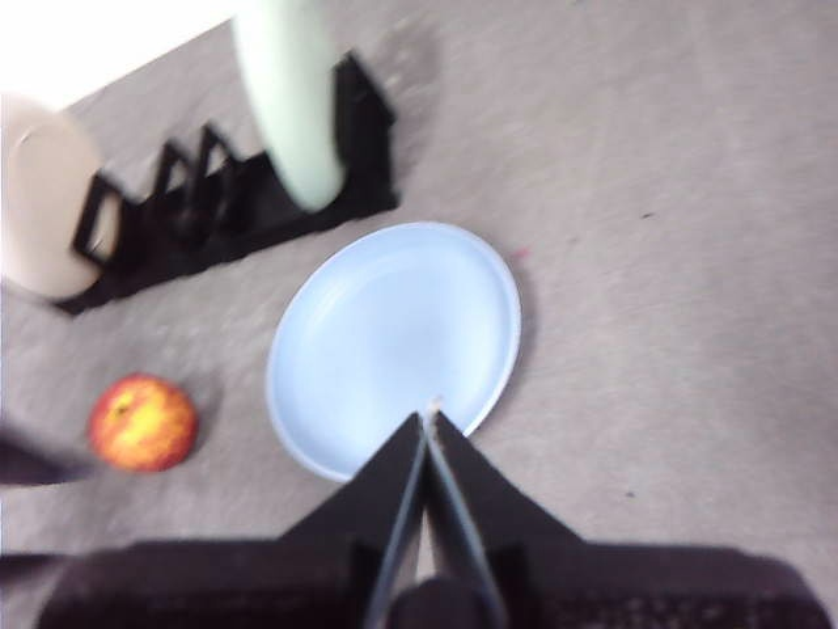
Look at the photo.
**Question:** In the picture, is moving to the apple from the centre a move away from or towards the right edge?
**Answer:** away from

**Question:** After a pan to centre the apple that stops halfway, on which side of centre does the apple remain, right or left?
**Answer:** left

